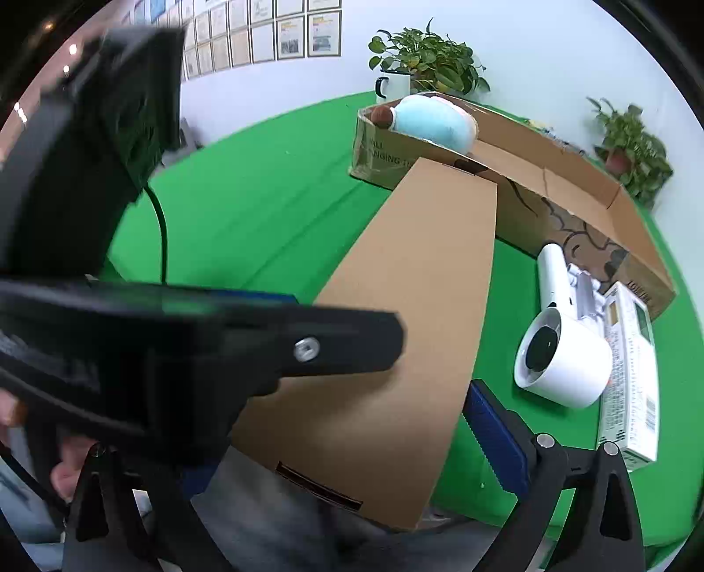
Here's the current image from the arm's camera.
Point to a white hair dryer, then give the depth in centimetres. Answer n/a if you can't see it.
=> x=562, y=347, 11.8 centimeters
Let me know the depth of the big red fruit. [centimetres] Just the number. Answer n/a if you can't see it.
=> n/a
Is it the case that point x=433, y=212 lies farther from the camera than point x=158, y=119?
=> Yep.
